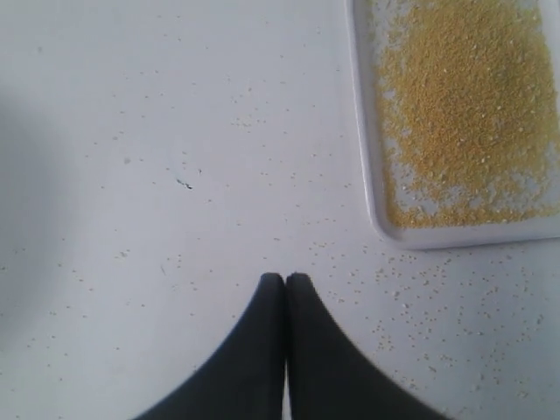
How far is pixel (399, 100) from where the picture was taken (cm)? Number only.
=> 36.8
Checking: how far is pixel (517, 44) from pixel (269, 224) (cm)? Number only.
=> 26.6
Looking at this photo, what's the depth of pixel (497, 361) (cm)? Number only.
=> 34.6
